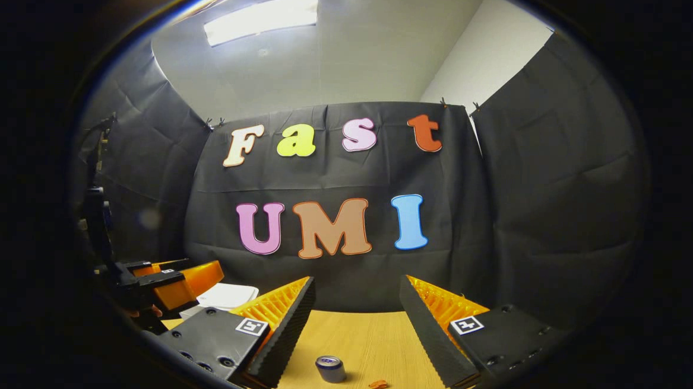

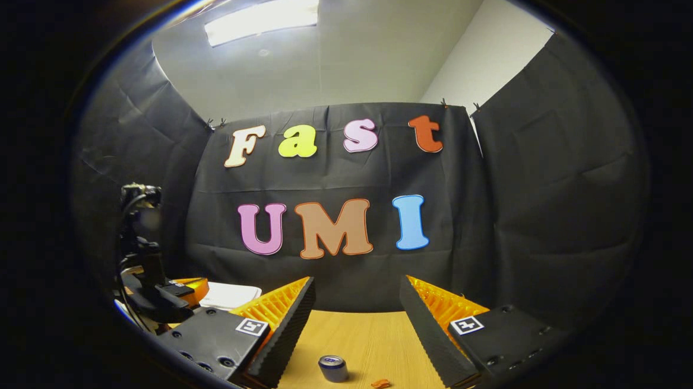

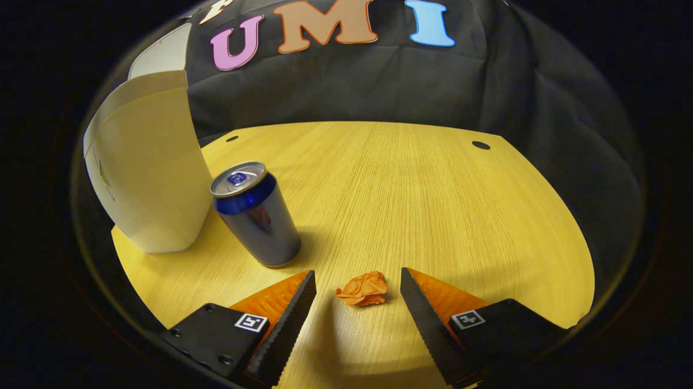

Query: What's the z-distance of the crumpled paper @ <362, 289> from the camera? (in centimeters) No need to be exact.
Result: 14
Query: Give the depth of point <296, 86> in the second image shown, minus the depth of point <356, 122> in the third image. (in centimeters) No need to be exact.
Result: 165
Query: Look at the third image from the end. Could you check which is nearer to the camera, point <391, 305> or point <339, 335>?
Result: point <339, 335>
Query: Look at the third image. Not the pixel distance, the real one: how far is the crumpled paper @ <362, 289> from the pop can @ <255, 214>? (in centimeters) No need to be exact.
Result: 11
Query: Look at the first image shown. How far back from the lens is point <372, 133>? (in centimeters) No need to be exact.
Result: 110
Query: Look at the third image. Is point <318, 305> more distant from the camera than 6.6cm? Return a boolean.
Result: true
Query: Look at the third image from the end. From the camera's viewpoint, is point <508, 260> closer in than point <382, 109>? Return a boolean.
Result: true
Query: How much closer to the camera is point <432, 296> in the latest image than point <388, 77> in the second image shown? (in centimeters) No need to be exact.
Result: 216
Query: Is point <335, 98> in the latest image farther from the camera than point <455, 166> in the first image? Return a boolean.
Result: false
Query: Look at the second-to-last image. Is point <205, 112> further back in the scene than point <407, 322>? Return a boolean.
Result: true
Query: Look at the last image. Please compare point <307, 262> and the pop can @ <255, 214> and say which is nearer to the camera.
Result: pop can @ <255, 214>
